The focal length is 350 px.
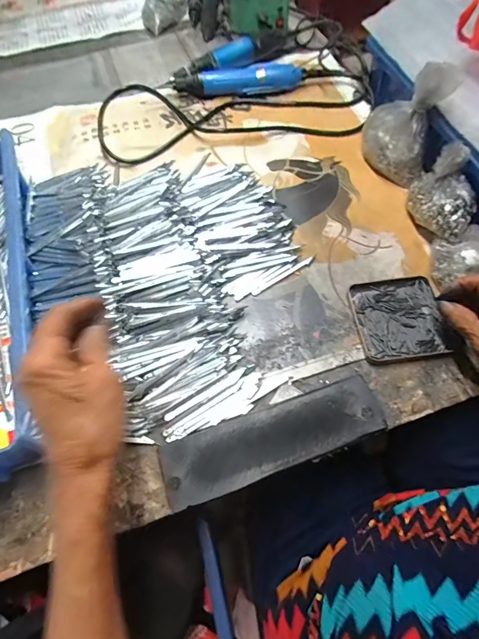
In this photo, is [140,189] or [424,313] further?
[140,189]

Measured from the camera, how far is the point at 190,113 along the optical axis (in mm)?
599

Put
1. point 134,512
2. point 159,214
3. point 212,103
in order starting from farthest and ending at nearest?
point 212,103 → point 159,214 → point 134,512

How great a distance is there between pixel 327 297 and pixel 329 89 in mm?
441

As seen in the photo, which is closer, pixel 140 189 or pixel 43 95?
pixel 140 189

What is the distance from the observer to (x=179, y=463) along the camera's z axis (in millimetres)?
327

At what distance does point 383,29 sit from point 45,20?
0.751m

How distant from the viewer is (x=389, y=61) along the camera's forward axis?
0.519 m

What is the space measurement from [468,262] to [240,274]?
253 mm

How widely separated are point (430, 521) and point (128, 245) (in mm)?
418

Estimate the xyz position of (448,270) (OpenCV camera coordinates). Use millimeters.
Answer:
(239, -56, 403)

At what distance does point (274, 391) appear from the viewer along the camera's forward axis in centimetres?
36.4

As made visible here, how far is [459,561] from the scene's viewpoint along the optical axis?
0.245 metres

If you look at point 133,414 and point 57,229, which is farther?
point 57,229

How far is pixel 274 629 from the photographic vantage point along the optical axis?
334mm

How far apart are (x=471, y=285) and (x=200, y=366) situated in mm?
276

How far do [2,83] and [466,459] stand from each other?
38.07 inches

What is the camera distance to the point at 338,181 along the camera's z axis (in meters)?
0.505

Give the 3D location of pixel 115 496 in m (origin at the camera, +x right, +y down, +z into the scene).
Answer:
(-0.114, 0.163, 0.325)

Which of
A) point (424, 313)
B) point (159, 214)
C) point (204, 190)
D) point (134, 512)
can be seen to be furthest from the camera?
point (204, 190)

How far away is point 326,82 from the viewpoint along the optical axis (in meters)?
0.614

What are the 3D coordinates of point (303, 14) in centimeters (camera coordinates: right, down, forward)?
(13.7, -65.3, 75.3)

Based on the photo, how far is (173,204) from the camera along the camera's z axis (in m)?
0.454
